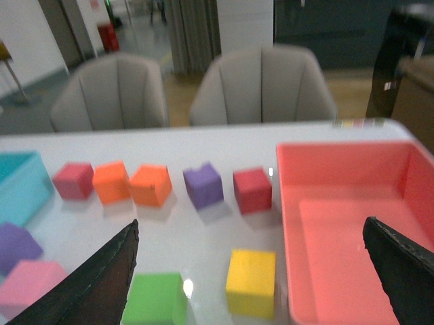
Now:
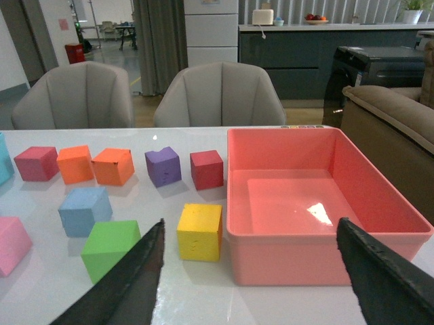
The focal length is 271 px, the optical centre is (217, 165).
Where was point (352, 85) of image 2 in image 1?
[412, 55]
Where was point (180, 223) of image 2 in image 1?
[229, 279]
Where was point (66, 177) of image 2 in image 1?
[103, 197]
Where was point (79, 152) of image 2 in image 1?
[115, 171]
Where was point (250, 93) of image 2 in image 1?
[295, 81]
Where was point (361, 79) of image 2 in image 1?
[424, 47]
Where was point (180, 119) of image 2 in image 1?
[217, 115]
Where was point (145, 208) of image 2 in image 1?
[186, 238]
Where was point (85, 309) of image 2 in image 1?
on the gripper
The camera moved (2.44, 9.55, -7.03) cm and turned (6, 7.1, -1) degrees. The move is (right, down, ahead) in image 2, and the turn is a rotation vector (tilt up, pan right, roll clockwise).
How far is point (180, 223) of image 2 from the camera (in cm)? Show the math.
Match in image 1: (229, 279)
Lens distortion: small
With the camera's turn undone = (229, 279) rotated by (-6, -7.1, 1) degrees = (193, 314)
Shift in y = 314 - 223 = 91 px
Pixels from centre = 314 - 165 = 149 px
Depth = (focal length × move down - pixels from centre × move ahead) / shift = (271 × 9.55 - 149 × (-7.03)) / 91 = (2588.05 - (-1047.47)) / 91 = 3635.52 / 91 = 40.0 cm
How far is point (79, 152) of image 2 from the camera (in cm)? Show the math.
Match in image 1: (115, 171)
Lens distortion: small
With the camera's turn undone = (115, 171) rotated by (-6, -7.1, 1) degrees = (73, 199)
Shift in y = 199 - 152 = 47 px
Pixels from centre = 199 - 165 = 34 px
Depth = (focal length × move down - pixels from centre × move ahead) / shift = (271 × 9.55 - 34 × (-7.03)) / 47 = (2588.05 - (-239.02)) / 47 = 2827.07 / 47 = 60.2 cm
